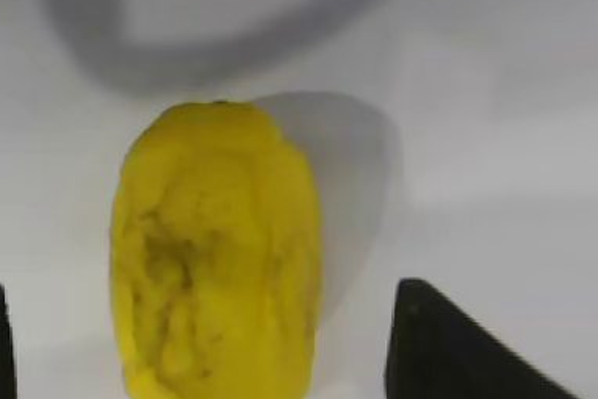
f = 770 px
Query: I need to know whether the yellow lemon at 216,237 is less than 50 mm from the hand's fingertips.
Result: yep
